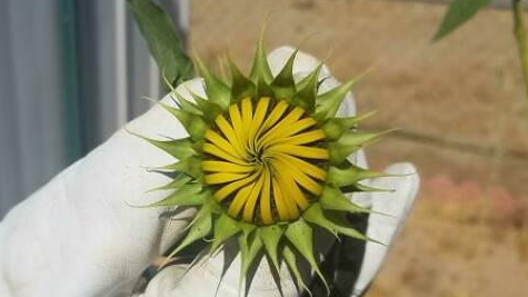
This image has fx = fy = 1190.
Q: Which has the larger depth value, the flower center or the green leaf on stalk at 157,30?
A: The green leaf on stalk.
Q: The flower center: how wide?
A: 4 cm.
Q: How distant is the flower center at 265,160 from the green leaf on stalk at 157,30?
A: 10 cm.
